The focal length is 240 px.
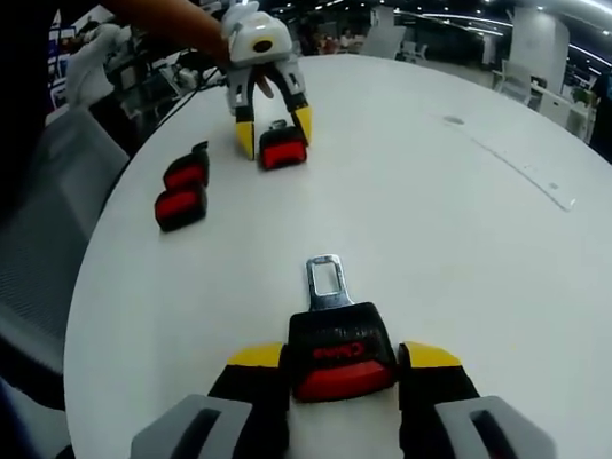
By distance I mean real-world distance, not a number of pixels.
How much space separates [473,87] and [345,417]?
98.4cm

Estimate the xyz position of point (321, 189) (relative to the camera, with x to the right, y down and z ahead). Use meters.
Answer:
(0.014, -0.039, 0.232)

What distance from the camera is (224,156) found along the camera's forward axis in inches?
12.69

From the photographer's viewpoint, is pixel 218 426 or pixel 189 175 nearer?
pixel 218 426

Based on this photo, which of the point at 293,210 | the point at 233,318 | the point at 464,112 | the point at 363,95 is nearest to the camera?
the point at 233,318

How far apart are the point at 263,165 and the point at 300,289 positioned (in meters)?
0.16

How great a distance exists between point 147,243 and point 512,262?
0.34m

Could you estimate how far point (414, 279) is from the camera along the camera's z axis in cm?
14.8

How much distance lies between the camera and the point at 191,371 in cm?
11.9

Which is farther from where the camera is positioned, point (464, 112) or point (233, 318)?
point (464, 112)

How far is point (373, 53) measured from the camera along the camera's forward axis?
1.33 metres

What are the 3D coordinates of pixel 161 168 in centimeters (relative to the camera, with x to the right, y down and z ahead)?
(-24.0, -10.1, 34.0)

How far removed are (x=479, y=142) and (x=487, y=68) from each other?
17.676 feet

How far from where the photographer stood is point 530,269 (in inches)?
5.22

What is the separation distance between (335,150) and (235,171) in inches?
4.91

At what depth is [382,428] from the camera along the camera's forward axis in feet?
0.28

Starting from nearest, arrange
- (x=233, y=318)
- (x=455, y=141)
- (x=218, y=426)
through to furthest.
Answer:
(x=218, y=426)
(x=233, y=318)
(x=455, y=141)

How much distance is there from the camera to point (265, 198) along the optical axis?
9.14 inches

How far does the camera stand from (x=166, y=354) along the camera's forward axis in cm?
12.8

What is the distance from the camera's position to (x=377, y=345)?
0.10 meters

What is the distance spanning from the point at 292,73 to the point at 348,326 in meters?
0.30

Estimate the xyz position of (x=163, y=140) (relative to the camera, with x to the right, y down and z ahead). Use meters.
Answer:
(-0.330, -0.205, 0.460)

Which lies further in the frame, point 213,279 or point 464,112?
point 464,112
